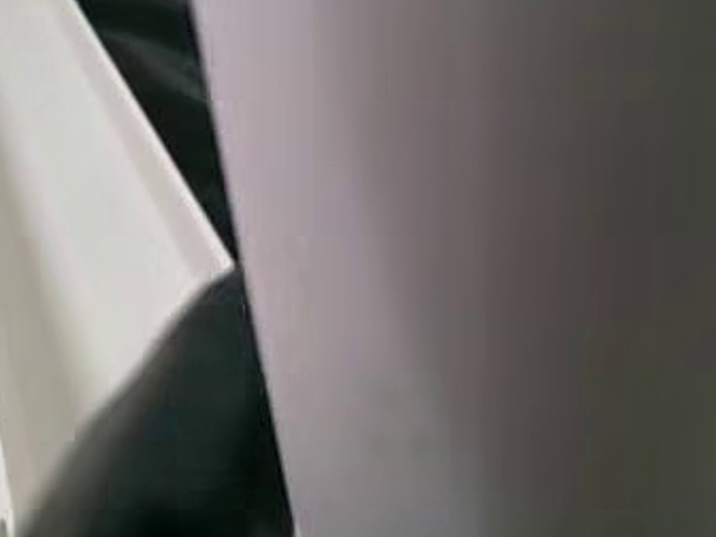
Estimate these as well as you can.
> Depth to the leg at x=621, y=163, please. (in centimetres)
4.5
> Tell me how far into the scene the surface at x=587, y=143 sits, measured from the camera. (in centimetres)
4.5
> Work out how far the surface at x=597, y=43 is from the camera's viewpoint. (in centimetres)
4.2
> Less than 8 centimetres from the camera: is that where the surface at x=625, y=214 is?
Yes
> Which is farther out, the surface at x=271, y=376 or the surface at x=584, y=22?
surface at x=271, y=376
